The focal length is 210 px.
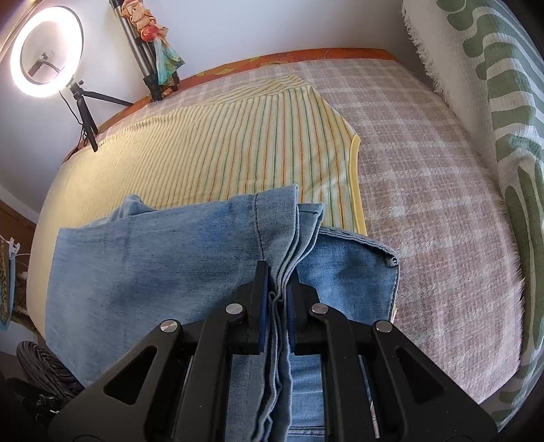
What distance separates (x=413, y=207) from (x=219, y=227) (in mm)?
170

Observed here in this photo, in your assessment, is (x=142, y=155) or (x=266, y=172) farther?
(x=142, y=155)

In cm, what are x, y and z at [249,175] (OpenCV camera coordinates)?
(-2.4, -4.3, 21.0)

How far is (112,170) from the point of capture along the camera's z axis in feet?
0.945

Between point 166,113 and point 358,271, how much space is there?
39.3 cm

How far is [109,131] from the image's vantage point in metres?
0.368

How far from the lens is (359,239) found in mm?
118

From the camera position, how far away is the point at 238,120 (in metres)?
0.253

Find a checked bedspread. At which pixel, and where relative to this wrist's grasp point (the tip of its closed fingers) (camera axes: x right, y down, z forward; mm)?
(425, 204), offset (144, -49, 35)

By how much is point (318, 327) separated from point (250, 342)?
0.086 ft

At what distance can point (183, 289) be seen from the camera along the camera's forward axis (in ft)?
0.452

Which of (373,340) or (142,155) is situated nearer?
(373,340)

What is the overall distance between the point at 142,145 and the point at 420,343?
1.449ft

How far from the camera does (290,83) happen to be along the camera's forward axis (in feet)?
0.883

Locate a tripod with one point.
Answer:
(85,113)

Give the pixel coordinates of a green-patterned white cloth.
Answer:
(493, 119)

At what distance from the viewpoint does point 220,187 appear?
212mm

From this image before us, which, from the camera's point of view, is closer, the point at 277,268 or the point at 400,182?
the point at 277,268

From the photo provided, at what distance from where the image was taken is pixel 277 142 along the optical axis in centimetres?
22.1

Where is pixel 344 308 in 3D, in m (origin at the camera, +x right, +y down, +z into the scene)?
(0.044, 0.056, 0.118)

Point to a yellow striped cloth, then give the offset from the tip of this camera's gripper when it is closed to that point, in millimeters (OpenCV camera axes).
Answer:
(237, 153), offset (-41, -108, 97)
